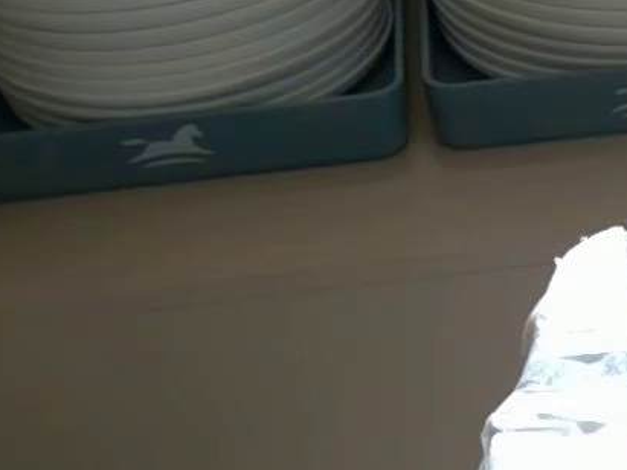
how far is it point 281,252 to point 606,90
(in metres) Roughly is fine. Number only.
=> 0.19
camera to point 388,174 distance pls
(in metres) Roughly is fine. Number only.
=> 0.53
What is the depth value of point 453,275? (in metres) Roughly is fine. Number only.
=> 0.49
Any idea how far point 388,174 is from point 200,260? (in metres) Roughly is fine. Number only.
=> 0.11
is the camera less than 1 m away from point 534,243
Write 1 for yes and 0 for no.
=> 1
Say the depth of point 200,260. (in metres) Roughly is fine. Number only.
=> 0.52
